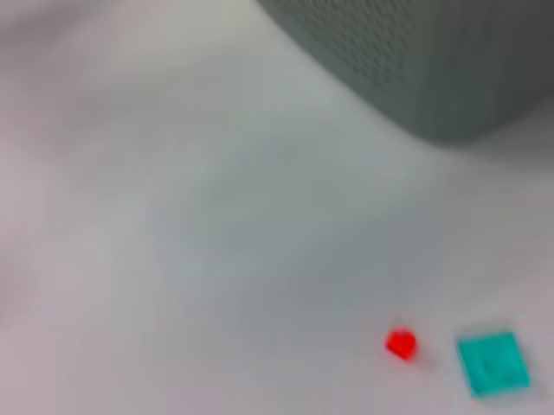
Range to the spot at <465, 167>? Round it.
0.37 m
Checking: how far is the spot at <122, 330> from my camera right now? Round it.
0.34 m
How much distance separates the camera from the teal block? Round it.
0.30 m
